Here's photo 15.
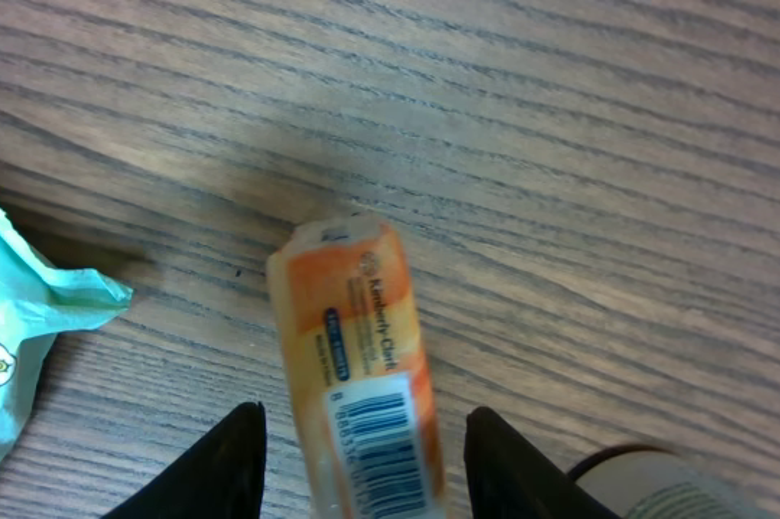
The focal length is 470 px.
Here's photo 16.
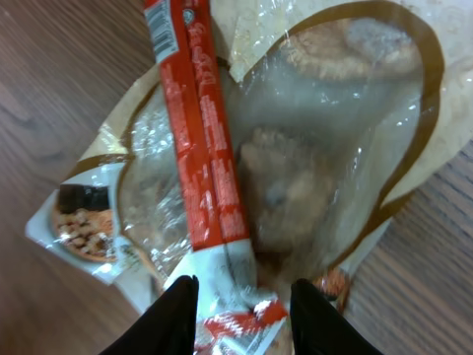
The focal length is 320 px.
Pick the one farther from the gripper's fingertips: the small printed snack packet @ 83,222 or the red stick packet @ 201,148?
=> small printed snack packet
